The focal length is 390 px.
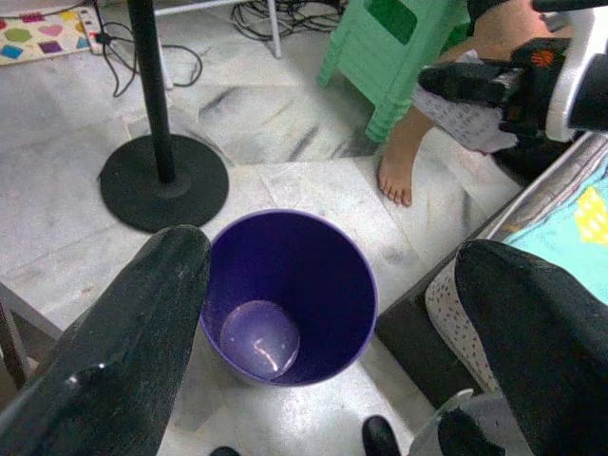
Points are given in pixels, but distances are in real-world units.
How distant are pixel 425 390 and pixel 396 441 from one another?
120 mm

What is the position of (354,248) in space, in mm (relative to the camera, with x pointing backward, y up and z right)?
(-603, -32, 71)

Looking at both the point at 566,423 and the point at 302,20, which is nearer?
the point at 566,423

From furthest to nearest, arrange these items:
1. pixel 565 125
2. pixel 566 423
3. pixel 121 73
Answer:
pixel 121 73
pixel 565 125
pixel 566 423

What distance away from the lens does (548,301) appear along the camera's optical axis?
0.07 m

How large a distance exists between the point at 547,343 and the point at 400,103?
105.9 centimetres

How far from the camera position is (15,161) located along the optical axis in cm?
83.0

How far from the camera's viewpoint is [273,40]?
46.94 inches

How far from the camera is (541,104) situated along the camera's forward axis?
0.803ft

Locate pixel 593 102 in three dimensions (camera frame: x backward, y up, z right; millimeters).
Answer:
(-225, 73, 165)

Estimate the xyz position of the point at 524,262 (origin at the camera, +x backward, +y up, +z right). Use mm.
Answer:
(-81, -7, 45)

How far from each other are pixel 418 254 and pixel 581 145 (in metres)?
0.42

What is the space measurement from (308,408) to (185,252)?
2.429 feet

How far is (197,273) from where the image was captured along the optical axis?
8.6cm

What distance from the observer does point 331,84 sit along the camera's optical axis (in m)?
1.23

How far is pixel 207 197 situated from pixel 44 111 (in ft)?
1.44

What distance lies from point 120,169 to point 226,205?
248mm

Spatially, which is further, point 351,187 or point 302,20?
point 302,20

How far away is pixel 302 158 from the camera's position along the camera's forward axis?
1.04 metres

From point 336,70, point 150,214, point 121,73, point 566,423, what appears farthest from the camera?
point 336,70

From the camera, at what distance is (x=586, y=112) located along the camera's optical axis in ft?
0.75

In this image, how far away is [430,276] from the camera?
0.81 m

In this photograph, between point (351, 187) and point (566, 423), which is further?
point (351, 187)
